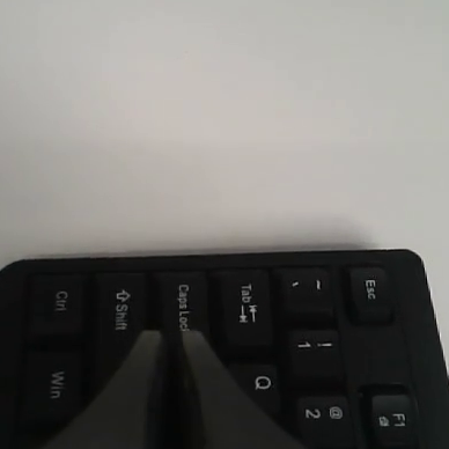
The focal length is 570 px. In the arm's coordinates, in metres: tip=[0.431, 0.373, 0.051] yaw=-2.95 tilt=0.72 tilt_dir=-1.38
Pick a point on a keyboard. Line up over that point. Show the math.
Keyboard: pixel (324, 336)
Going straight down, the gripper lands at: (164, 421)
Error right in the image ≈ 0.046 m
Error up in the image ≈ 0.023 m
Image right, in the arm's axes = (cos(yaw), sin(yaw)) = (cos(-2.95), sin(-2.95)) = (-0.982, -0.190)
Image up, in the arm's axes = (-sin(yaw), cos(yaw)) = (0.190, -0.982)
Move = error right · image right + error up · image up = 0.046 · (-0.982, -0.190) + 0.023 · (0.190, -0.982) = (-0.041, -0.031) m
Goal = tip + move = (0.431, 0.373) + (-0.041, -0.031) = (0.390, 0.342) m
Distance to move = √((-0.041)² + (-0.031)²) = 0.051 m
Lined up before the move (within 0.02 m)? 0.051 ≥ 0.02, so no
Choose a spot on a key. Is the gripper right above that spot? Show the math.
Key: pixel (242, 288)
Going straight down, the gripper lands at: (164, 421)
Error right in the image ≈ 0.023 m
Error up in the image ≈ 0.037 m
Image right, in the arm's axes = (cos(yaw), sin(yaw)) = (cos(-2.95), sin(-2.95)) = (-0.982, -0.190)
Image up, in the arm's axes = (-sin(yaw), cos(yaw)) = (0.190, -0.982)
Move = error right · image right + error up · image up = 0.023 · (-0.982, -0.190) + 0.037 · (0.190, -0.982) = (-0.016, -0.041) m
Goal = tip + move = (0.431, 0.373) + (-0.016, -0.041) = (0.415, 0.332) m
Distance to move = √((-0.016)² + (-0.041)²) = 0.044 m
Lined up (within 0.02 m)? 0.044 ≥ 0.02, so no
